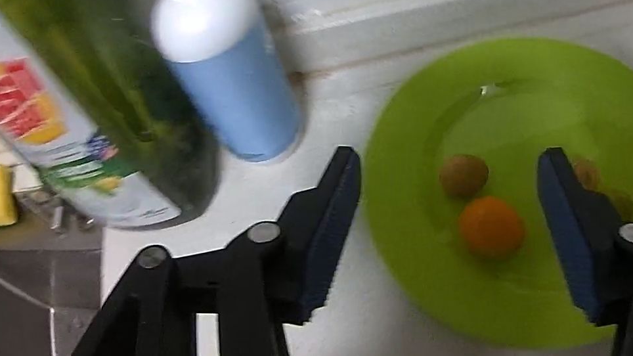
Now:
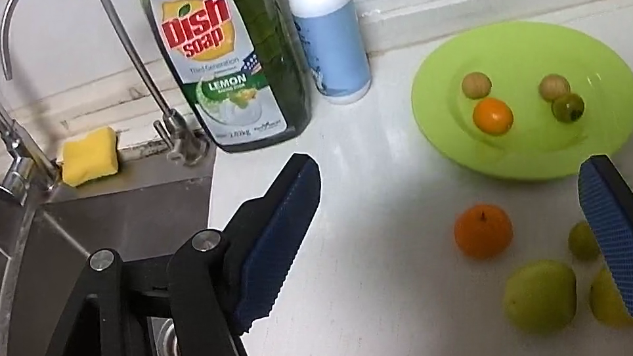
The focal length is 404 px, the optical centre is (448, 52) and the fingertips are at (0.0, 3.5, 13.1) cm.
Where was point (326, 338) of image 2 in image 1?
out of view
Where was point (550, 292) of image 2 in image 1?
out of view
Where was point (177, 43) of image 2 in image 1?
out of view
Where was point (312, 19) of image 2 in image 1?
[190, 64]
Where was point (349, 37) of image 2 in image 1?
[256, 84]
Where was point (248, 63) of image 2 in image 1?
[95, 146]
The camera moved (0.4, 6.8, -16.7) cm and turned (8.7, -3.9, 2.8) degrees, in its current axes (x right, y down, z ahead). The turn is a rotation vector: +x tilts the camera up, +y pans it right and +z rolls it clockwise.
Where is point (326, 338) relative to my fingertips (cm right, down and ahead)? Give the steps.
Match in image 1: out of view, so can't triangulate
Depth ≈ 21.6 cm
Right of the camera ≈ -8.4 cm
Down from the camera ≈ 19.5 cm
From the fingertips = (right, down, depth) - fingertips = (-8.4, 19.5, 21.6) - (0.0, 3.5, 13.1) = (-8.4, 16.0, 8.5) cm
Between the fingers? no
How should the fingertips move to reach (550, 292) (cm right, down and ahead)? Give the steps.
Match in image 1: out of view, so can't triangulate
Depth ≈ 19.9 cm
Right of the camera ≈ 5.9 cm
Down from the camera ≈ 13.9 cm
From the fingertips = (right, down, depth) - fingertips = (5.9, 13.9, 19.9) - (0.0, 3.5, 13.1) = (5.9, 10.4, 6.8) cm
Between the fingers? no
